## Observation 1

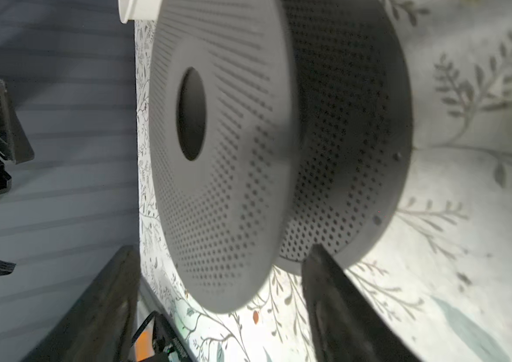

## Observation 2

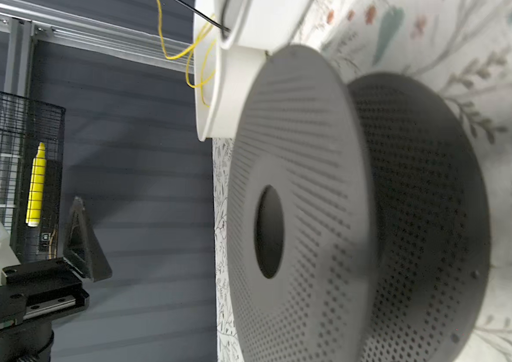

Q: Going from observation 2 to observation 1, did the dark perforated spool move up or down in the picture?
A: up
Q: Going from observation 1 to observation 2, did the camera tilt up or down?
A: up
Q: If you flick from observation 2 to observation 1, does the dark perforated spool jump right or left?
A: left
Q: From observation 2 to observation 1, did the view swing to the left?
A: no
